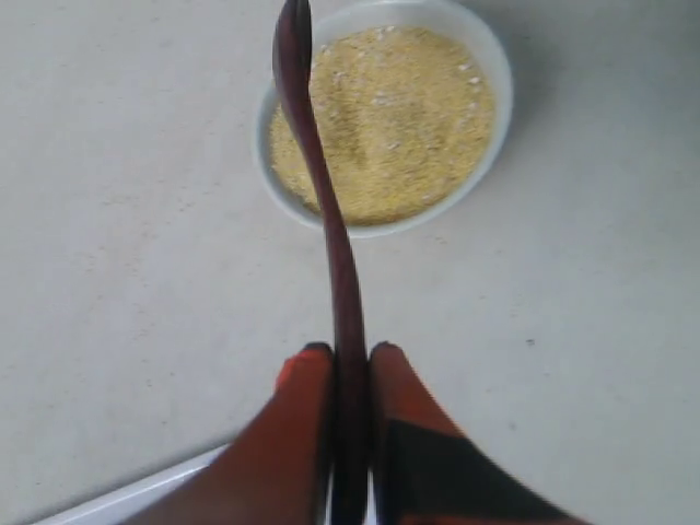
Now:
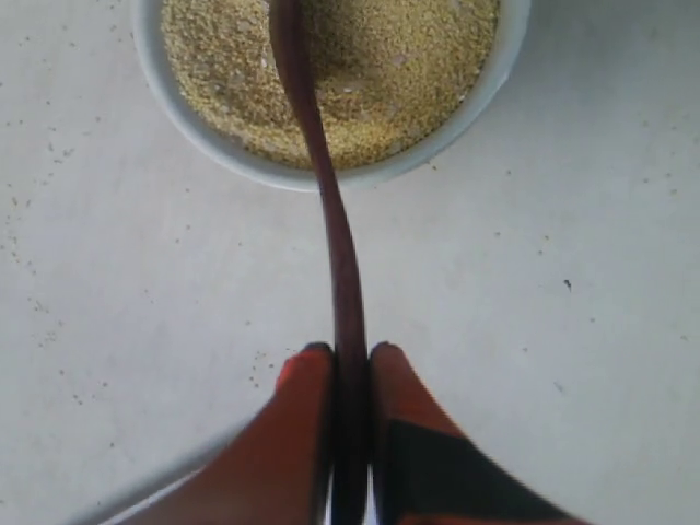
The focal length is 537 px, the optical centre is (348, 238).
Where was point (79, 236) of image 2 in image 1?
[182, 262]
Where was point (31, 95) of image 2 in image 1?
[175, 163]
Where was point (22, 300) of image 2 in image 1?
[131, 302]
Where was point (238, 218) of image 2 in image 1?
[295, 264]
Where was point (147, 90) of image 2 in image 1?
[252, 169]
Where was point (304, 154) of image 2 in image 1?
[344, 214]
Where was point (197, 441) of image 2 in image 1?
[228, 431]
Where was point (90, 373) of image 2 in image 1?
[163, 364]
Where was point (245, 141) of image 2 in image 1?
[306, 200]
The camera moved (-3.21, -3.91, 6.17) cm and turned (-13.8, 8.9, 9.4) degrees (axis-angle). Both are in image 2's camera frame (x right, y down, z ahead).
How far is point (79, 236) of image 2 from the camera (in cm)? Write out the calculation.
Same point in image 1: (182, 262)
Lens distortion: small
Without the rotation = (182, 262) rotated by (13.8, -8.9, -9.4) degrees = (78, 165)
Parallax in y = 165 - 236 = -71 px
Pixels from centre = 165 - 238 = -73 px
Depth = (focal length * move down - pixels from centre * move ahead) / parallax = (537 * (-3.91) - (-73) * 6.17) / (-71) = (-2099.67 - (-450.41)) / (-71) = -1649.26 / (-71) = 23.2 cm
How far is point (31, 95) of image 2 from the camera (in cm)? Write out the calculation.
Same point in image 1: (175, 163)
Lens distortion: small
Without the rotation = (175, 163) rotated by (13.8, -8.9, -9.4) degrees = (40, 55)
Parallax in y = 55 - 95 = -40 px
Pixels from centre = 55 - 238 = -183 px
Depth = (focal length * move down - pixels from centre * move ahead) / parallax = (537 * (-3.91) - (-183) * 6.17) / (-40) = (-2099.67 - (-1129.11)) / (-40) = -970.56 / (-40) = 24.3 cm
